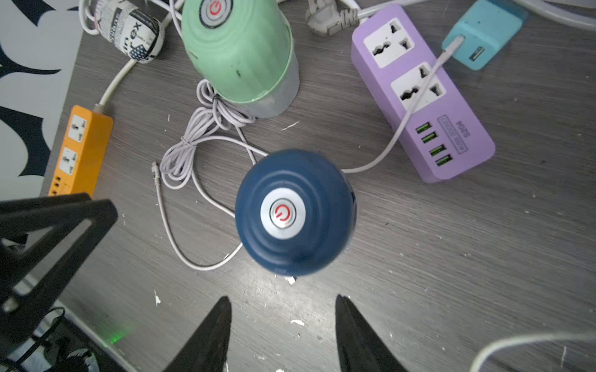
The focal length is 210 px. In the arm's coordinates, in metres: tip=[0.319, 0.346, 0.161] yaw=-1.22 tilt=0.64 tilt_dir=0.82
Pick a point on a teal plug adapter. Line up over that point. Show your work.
Teal plug adapter: at (493, 19)
Going straight down, the gripper lands at: (329, 249)
Offset right in the image ≈ 0.138 m
Offset up in the image ≈ 0.186 m
Image right, in the arm's axes = (cos(yaw), sin(yaw)) = (cos(-1.22), sin(-1.22)) = (0.344, -0.939)
Image up, in the arm's axes = (-sin(yaw), cos(yaw)) = (0.939, 0.344)
Move = offset right · image right + offset up · image up = 0.138 · (0.344, -0.939) + 0.186 · (0.939, 0.344) = (0.222, -0.066) m
New position = tip + move = (0.319, 0.346) + (0.222, -0.066) = (0.541, 0.280) m
Distance to move = √(0.222² + (-0.066)²) = 0.232 m
Lined up before moving (within 0.02 m)? 0.232 ≥ 0.02, so no
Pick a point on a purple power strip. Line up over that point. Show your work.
Purple power strip: at (448, 143)
Going straight down, the gripper lands at: (329, 249)
Offset right in the image ≈ 0.104 m
Offset up in the image ≈ 0.094 m
Image right, in the arm's axes = (cos(yaw), sin(yaw)) = (cos(-1.22), sin(-1.22)) = (0.344, -0.939)
Image up, in the arm's axes = (-sin(yaw), cos(yaw)) = (0.939, 0.344)
Move = offset right · image right + offset up · image up = 0.104 · (0.344, -0.939) + 0.094 · (0.939, 0.344) = (0.124, -0.065) m
New position = tip + move = (0.319, 0.346) + (0.124, -0.065) = (0.443, 0.281) m
Distance to move = √(0.124² + (-0.065)²) = 0.140 m
Lined up before moving (within 0.02 m)? 0.140 ≥ 0.02, so no
